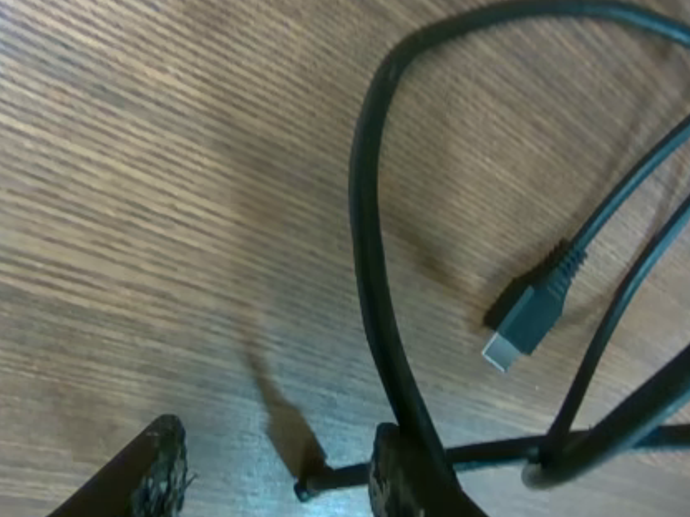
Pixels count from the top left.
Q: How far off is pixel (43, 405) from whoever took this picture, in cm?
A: 14.0
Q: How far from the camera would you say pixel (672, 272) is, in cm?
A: 24.7
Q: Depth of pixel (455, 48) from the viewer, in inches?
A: 6.1
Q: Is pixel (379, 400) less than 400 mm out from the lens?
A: yes
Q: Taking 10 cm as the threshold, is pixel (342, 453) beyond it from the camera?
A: yes
